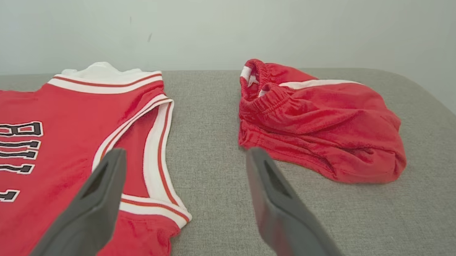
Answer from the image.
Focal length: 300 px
**Question:** Wider than 300mm? I mean the red garment at (322, 123). True or false?
**Answer:** false

**Question:** What's the range from the camera to the red garment at (322, 123) in mm? No need to be exact. Just the number.
**Answer:** 278

